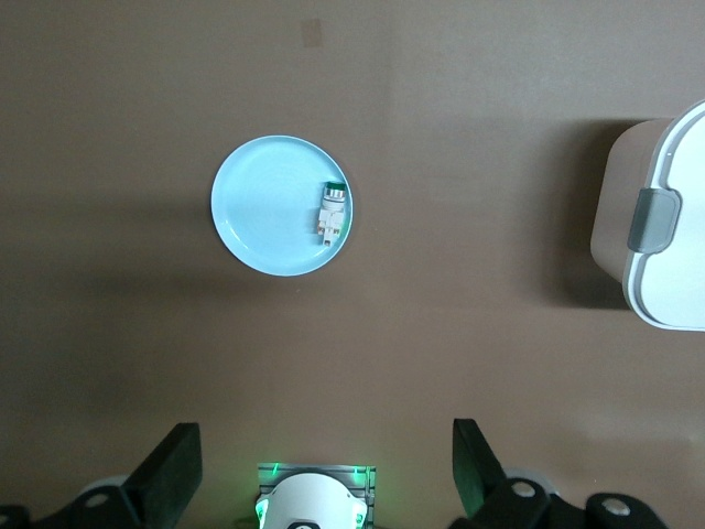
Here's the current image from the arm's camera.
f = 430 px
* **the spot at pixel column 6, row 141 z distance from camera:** 55.0 centimeters
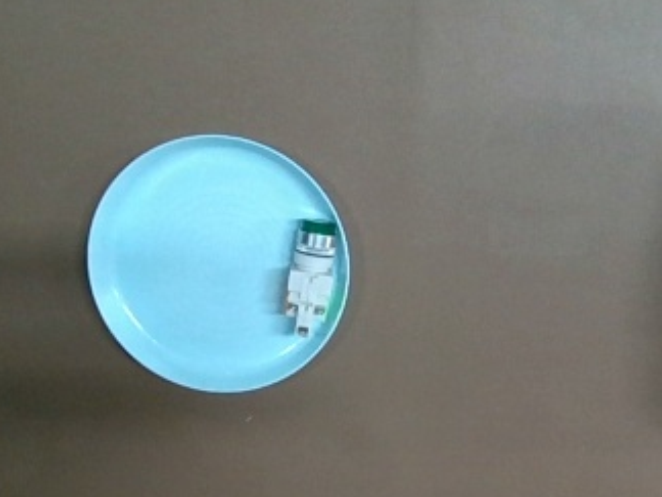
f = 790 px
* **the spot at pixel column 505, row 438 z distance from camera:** 60.1 centimeters
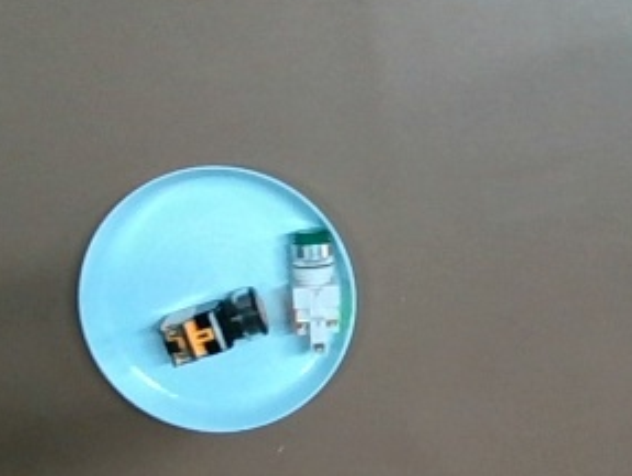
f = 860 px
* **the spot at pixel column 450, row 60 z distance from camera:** 57.0 centimeters
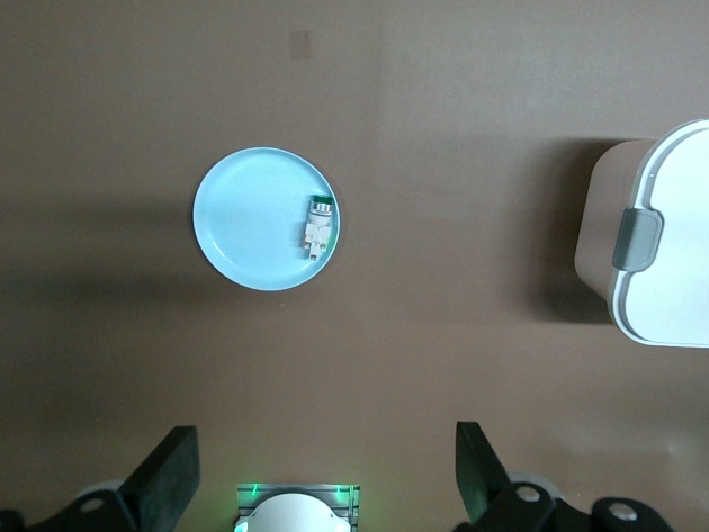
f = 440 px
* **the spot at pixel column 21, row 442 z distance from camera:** 65.7 centimeters
